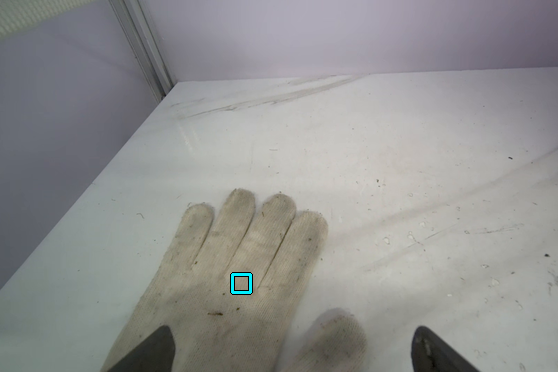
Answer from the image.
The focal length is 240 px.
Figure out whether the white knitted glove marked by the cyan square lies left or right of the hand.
left
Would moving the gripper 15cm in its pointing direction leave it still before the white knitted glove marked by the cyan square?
no
